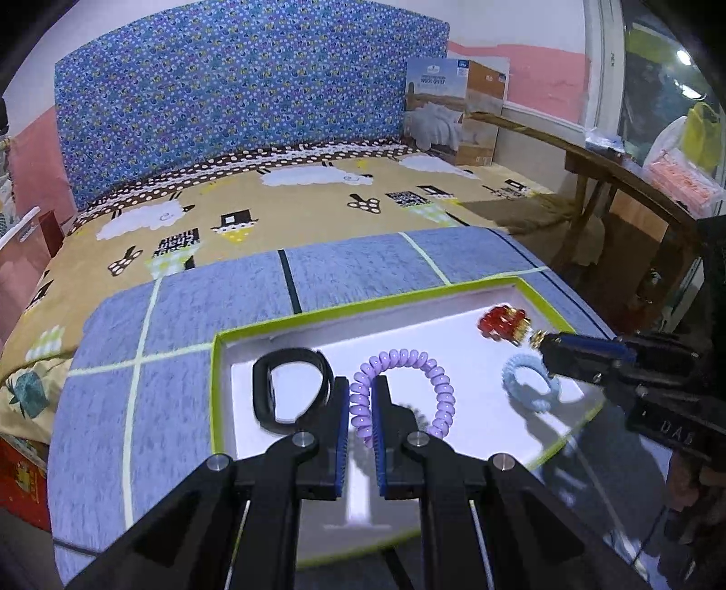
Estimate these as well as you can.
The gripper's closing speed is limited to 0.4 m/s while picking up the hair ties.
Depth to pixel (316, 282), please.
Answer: 27.3 cm
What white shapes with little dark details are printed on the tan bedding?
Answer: Cloud-like sheep shapes
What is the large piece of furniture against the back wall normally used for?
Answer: Sleeping or resting
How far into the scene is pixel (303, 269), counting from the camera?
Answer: 28.7 cm
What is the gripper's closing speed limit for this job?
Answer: The gripper's closing speed is limited to 0.4 m/s.
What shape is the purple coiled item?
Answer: The purple coiled item is shaped like a ring.
